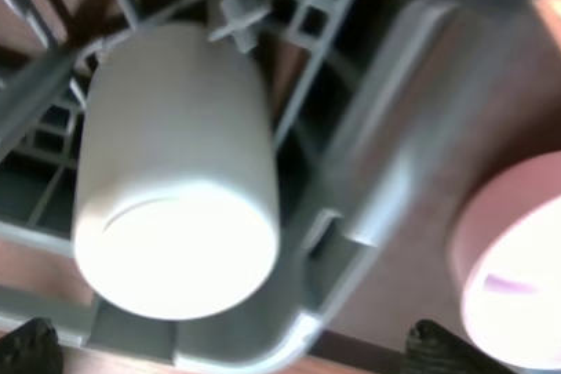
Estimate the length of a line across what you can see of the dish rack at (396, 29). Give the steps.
True size ≈ 13.1 cm
Edges: (168, 4), (168, 362)
Size in the image = 362 - 4 = 358 px
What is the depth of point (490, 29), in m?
0.10
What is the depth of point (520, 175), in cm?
21.1
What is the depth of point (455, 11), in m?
0.11
